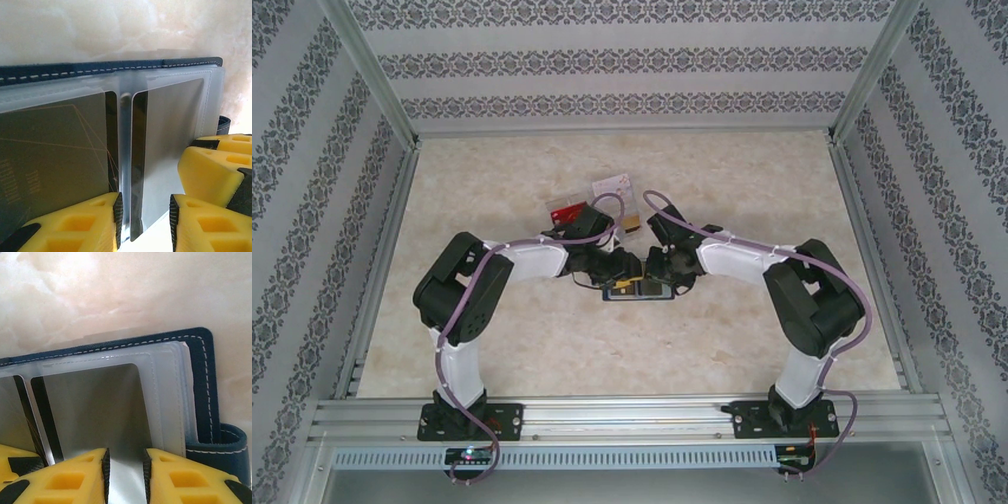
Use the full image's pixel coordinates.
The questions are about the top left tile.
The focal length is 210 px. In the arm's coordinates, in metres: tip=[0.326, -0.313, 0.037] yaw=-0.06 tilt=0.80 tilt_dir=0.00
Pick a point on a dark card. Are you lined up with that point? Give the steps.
Dark card: pixel (43, 152)
Spot straight below the gripper: (131, 192)
Offset right in the image ≈ -0.035 m
Offset up in the image ≈ 0.037 m
Image right, in the arm's axes = (cos(yaw), sin(yaw)) = (cos(-0.06), sin(-0.06)) = (0.998, -0.060)
Image up, in the arm's axes = (-sin(yaw), cos(yaw)) = (0.060, 0.998)
Move = offset right · image right + offset up · image up = -0.035 · (0.998, -0.060) + 0.037 · (0.060, 0.998) = (-0.033, 0.039) m
Target = tip + move = (0.326, -0.313) + (-0.033, 0.039) = (0.293, -0.274) m
Distance to move = √((-0.033)² + 0.039²) = 0.051 m
Lined up (within 0.02 m)? 0.051 ≥ 0.02, so no
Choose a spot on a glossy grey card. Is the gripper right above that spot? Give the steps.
Glossy grey card: pixel (171, 132)
Spot straight below the gripper: (131, 192)
Offset right in the image ≈ 0.027 m
Offset up in the image ≈ 0.025 m
Image right, in the arm's axes = (cos(yaw), sin(yaw)) = (cos(-0.06), sin(-0.06)) = (0.998, -0.060)
Image up, in the arm's axes = (-sin(yaw), cos(yaw)) = (0.060, 0.998)
Move = offset right · image right + offset up · image up = 0.027 · (0.998, -0.060) + 0.025 · (0.060, 0.998) = (0.028, 0.023) m
Target = tip + move = (0.326, -0.313) + (0.028, 0.023) = (0.354, -0.290) m
Distance to move = √(0.028² + 0.023²) = 0.036 m
Lined up (within 0.02 m)? 0.036 ≥ 0.02, so no
